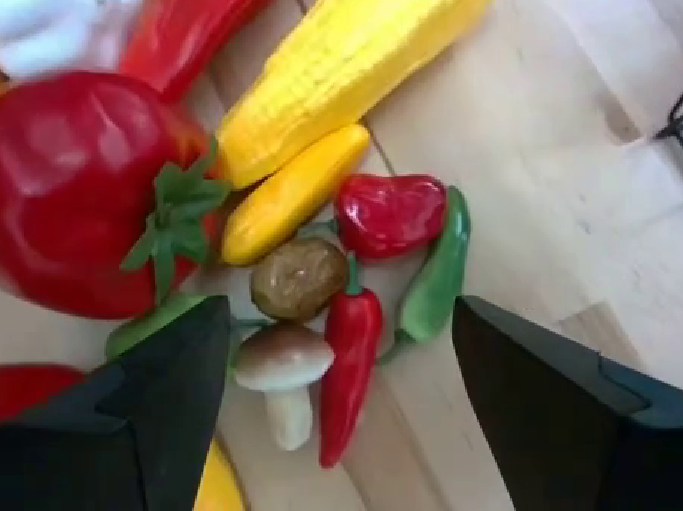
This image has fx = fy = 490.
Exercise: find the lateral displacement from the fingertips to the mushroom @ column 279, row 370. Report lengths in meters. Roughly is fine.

0.02 meters to the left

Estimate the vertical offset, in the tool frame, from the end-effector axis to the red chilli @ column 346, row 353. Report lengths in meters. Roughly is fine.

0.03 meters down

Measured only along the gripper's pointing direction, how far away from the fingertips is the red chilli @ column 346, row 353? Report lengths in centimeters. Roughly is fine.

About 3 centimeters

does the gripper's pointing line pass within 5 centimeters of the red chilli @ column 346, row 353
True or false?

True

